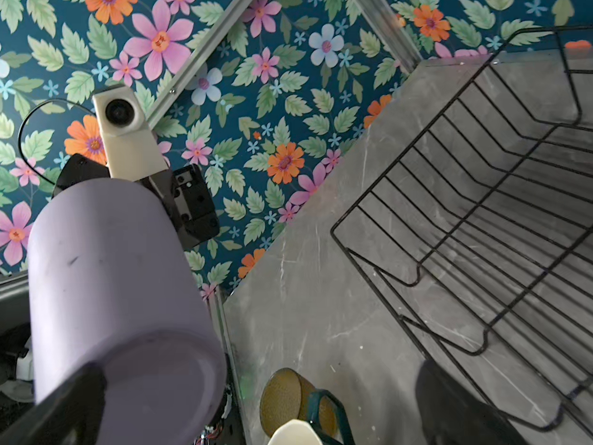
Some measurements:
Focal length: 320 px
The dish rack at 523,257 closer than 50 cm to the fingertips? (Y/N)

Y

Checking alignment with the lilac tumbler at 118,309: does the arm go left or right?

Left

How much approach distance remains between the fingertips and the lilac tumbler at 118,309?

1.9 cm

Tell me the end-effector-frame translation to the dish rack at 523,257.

29.9 cm to the right, 13.4 cm down and 22.4 cm forward

